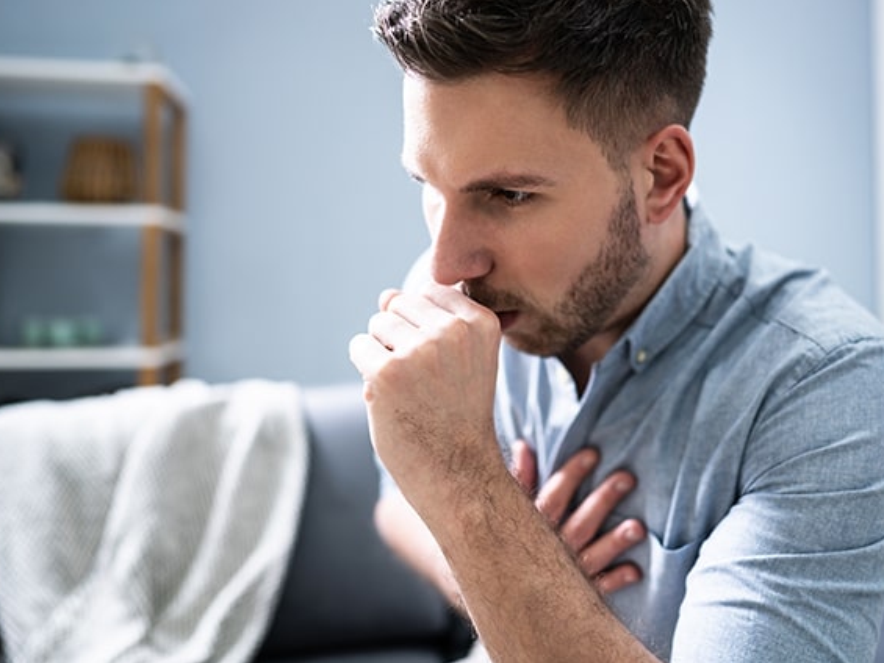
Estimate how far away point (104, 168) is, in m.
2.600
